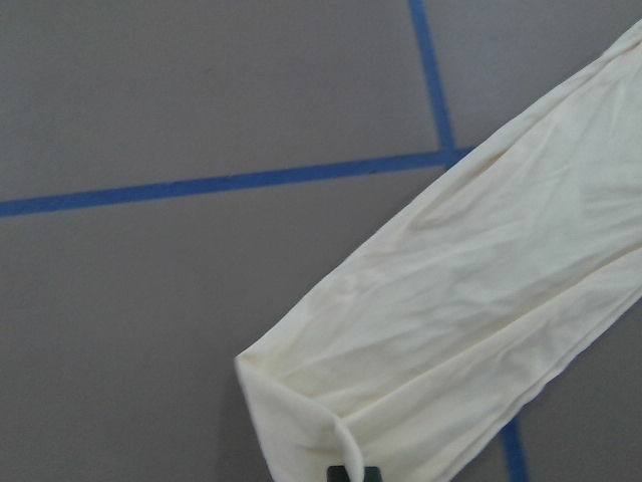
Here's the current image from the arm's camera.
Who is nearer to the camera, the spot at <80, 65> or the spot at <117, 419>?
The spot at <117, 419>
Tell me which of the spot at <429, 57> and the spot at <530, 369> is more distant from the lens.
The spot at <429, 57>
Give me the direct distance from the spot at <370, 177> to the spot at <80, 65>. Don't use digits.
Twenty centimetres
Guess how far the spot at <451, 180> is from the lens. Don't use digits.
Twenty-eight centimetres
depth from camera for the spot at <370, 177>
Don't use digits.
Twenty-eight centimetres
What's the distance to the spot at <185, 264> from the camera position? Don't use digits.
Twenty-six centimetres
